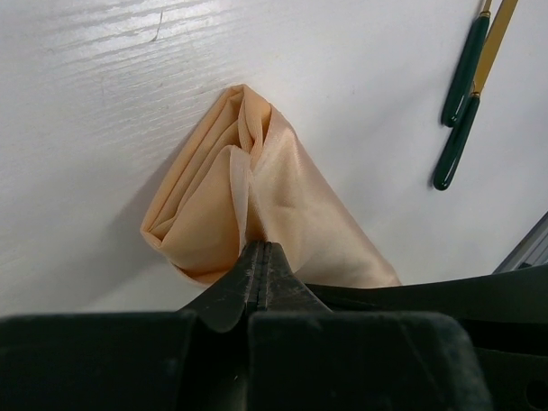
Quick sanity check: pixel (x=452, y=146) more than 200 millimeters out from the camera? yep
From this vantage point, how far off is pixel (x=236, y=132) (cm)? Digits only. 16
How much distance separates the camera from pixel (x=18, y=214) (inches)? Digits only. 5
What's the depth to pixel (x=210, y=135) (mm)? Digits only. 156
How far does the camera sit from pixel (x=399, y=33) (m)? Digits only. 0.22
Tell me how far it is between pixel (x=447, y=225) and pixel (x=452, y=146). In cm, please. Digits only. 8
